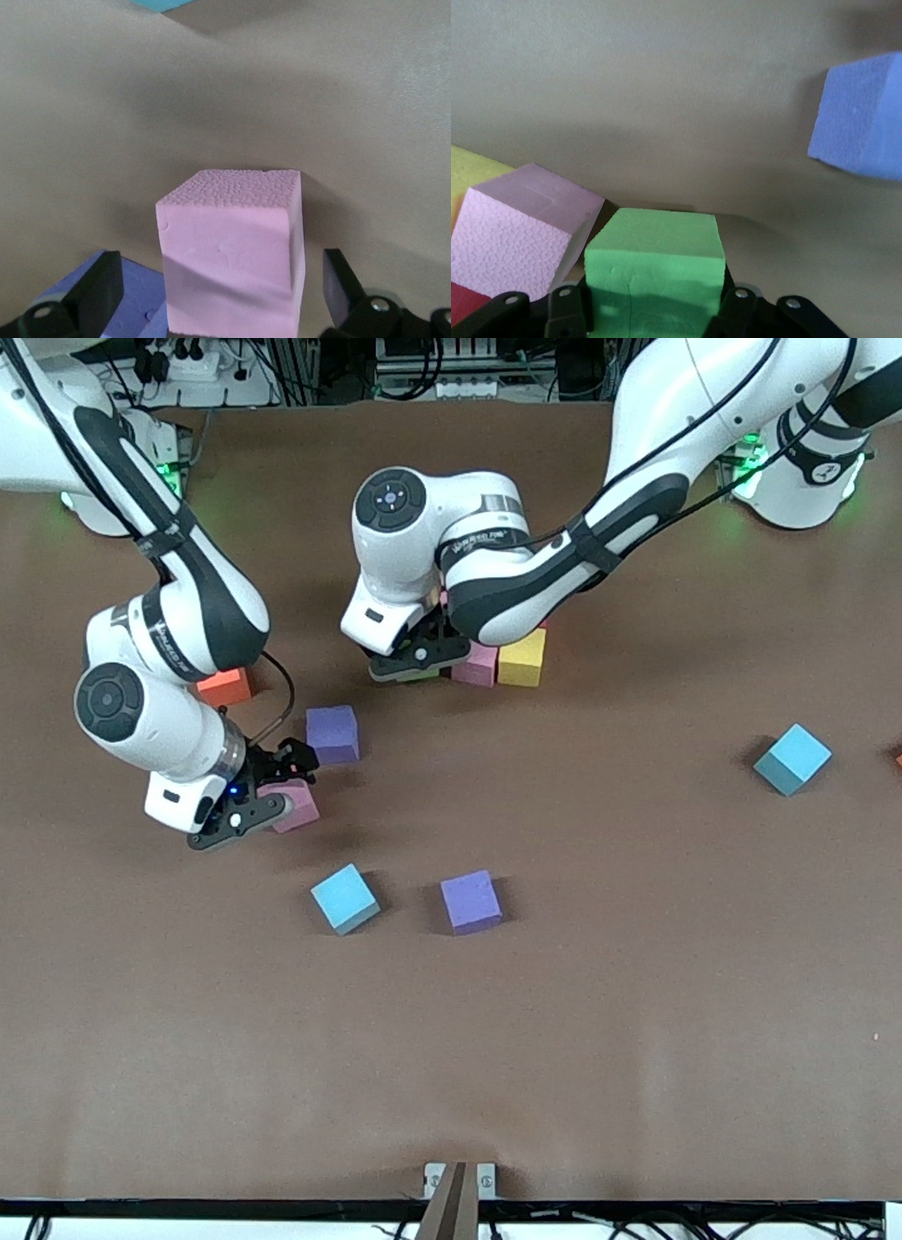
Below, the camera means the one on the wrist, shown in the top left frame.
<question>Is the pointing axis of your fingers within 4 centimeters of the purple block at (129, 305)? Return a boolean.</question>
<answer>False</answer>
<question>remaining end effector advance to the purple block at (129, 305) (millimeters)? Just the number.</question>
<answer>24</answer>
